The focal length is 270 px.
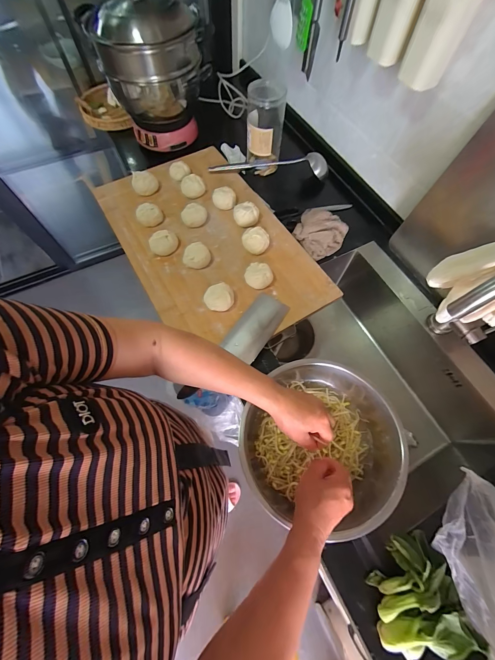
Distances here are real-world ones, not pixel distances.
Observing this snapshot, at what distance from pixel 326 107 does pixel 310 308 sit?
1.998ft

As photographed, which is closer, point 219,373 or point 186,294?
point 219,373

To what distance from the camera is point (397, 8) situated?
47.9 cm

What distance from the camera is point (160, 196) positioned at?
29.78 inches

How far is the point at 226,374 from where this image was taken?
0.364m

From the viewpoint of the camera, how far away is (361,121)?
694 millimetres

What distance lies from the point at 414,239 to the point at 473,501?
0.563m

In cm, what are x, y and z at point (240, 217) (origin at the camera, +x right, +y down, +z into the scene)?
(-1.7, -29.3, 68.9)

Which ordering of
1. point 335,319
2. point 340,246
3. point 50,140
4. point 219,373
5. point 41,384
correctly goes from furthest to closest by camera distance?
point 50,140 → point 335,319 → point 340,246 → point 219,373 → point 41,384

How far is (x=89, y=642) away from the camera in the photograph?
17.4 centimetres

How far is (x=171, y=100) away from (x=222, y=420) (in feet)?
2.873

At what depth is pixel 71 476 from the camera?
0.199 metres

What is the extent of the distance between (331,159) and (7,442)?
985 millimetres

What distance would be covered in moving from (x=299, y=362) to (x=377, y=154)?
62.1 cm

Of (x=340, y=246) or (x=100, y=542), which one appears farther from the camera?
(x=340, y=246)

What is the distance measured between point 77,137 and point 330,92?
7.204 feet

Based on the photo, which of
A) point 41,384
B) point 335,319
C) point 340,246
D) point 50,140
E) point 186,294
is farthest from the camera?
point 50,140

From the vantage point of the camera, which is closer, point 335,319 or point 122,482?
point 122,482

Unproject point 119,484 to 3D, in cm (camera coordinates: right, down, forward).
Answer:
(-11.2, 13.6, 23.3)

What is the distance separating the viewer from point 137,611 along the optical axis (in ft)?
0.686

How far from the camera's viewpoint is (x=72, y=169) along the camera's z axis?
52.93 inches

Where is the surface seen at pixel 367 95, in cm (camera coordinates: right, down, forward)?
(29.1, -56.9, 64.3)

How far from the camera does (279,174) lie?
0.837 m
